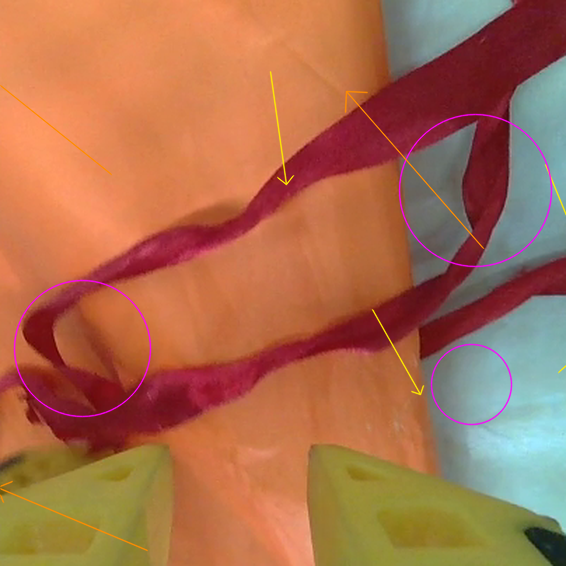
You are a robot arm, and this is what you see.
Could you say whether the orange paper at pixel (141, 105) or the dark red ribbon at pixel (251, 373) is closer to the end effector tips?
dark red ribbon
